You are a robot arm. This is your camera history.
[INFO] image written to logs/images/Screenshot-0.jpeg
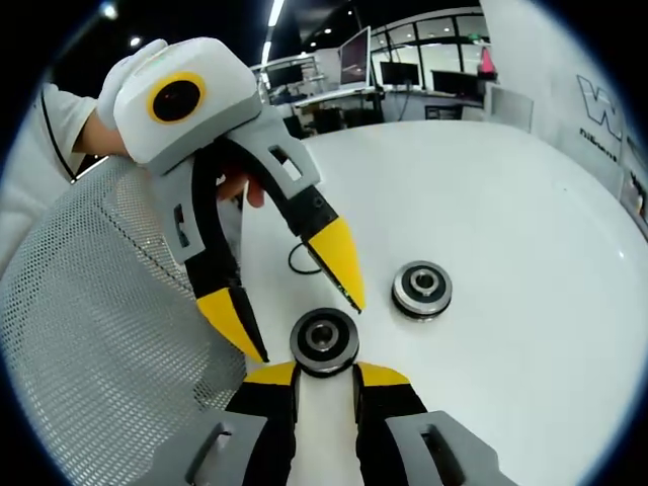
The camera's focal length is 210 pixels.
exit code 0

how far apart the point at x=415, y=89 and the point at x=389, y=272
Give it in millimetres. Around 2631 mm
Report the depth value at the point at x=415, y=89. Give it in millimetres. Around 1707 mm
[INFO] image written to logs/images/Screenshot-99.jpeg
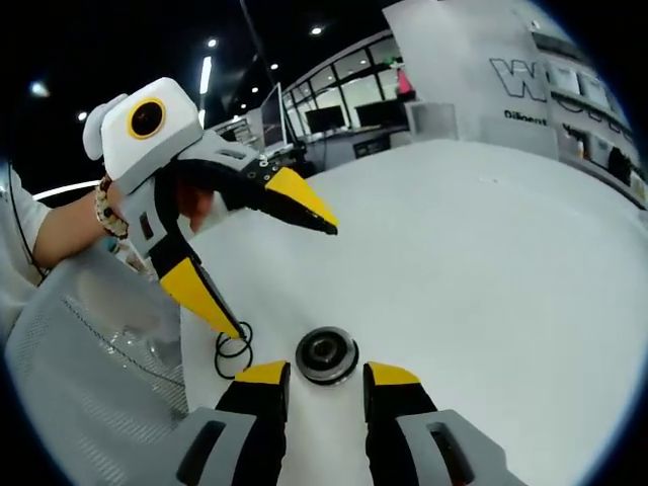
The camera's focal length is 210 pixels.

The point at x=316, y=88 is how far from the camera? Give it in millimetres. Around 3206 mm
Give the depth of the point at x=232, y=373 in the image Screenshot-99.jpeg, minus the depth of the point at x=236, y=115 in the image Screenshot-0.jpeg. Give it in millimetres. 67 mm
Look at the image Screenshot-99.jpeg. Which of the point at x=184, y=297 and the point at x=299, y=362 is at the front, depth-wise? The point at x=184, y=297
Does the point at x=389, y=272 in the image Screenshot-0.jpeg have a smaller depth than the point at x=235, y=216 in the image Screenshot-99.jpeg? Yes
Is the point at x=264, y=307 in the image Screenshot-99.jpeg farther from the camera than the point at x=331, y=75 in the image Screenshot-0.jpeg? No
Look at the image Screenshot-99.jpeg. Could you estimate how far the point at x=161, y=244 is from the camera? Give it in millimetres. Around 89 mm
